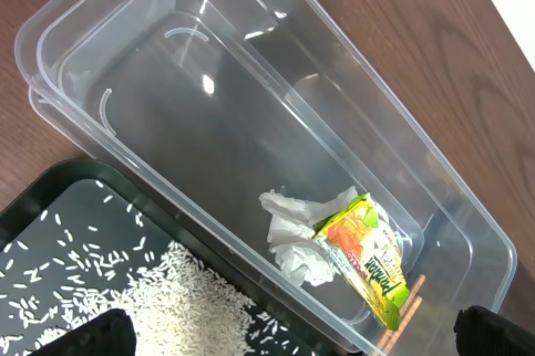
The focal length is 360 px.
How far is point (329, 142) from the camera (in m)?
0.31
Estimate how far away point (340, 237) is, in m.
0.27
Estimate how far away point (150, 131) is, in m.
0.25
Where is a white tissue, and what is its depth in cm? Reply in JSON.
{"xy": [306, 267], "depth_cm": 26.5}
